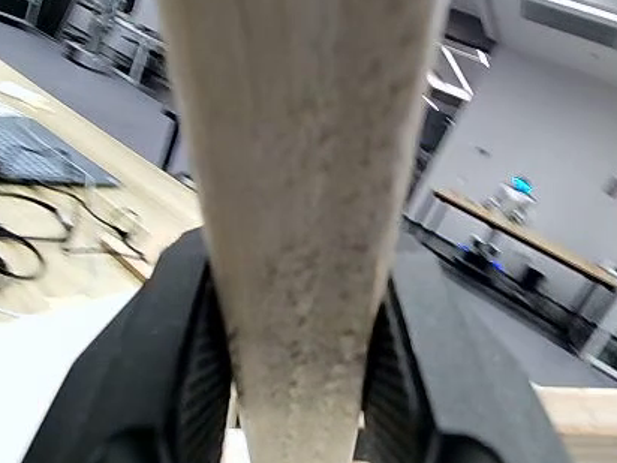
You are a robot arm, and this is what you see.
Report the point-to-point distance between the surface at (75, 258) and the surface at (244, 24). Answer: 26.6 in
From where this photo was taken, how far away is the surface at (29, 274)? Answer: 21.8 in
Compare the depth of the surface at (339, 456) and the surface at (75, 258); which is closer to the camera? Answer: the surface at (339, 456)
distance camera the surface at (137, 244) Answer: 29.1 in
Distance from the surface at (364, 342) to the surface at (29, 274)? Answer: 23.7 in
